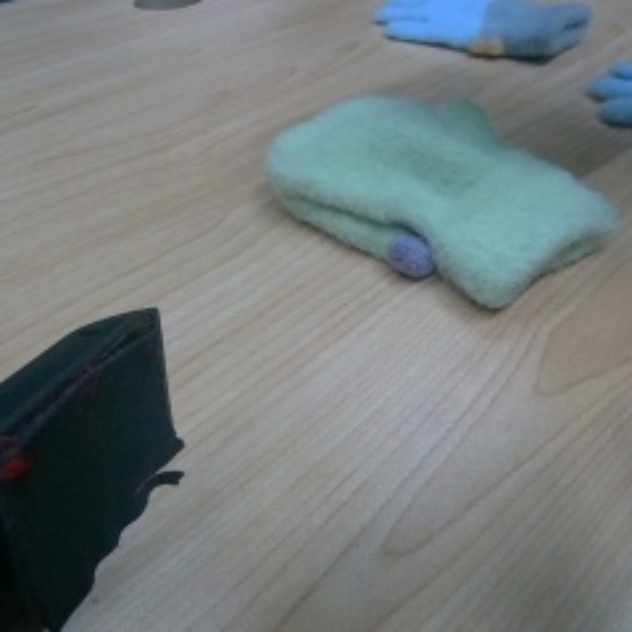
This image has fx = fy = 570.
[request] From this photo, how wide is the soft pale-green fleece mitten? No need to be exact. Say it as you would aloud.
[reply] eleven centimetres
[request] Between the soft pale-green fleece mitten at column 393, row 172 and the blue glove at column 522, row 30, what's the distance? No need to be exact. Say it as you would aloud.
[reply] eighteen centimetres
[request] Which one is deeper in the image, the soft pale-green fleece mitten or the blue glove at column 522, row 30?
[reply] the blue glove
